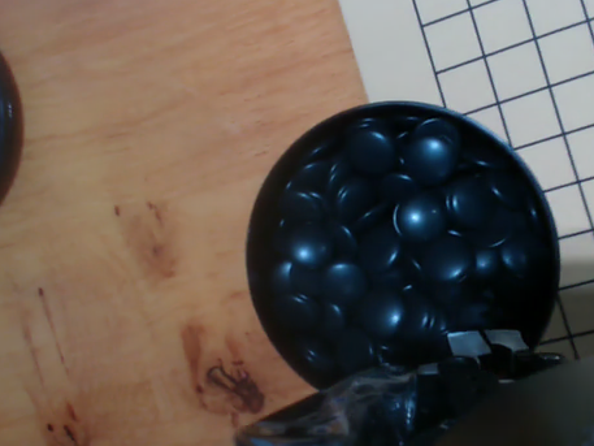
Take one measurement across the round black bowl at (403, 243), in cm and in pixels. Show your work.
Physical size ≈ 12.6 cm
Edge pixels: (247, 264), (548, 206)
Size in pixels = √((548 - 247)² + (264 - 206)²) = 307 px
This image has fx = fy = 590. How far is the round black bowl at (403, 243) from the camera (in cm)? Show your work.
Distance = focal length · physical size / size in pixels = 590 · 12.6 / 307 = 24.2 cm
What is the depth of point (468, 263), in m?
0.242
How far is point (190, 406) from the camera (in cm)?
31.2
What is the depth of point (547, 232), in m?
0.229
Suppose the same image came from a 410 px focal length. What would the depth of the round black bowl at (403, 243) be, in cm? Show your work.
Distance = focal length · physical size / size in pixels = 410 · 12.6 / 307 = 16.8 cm
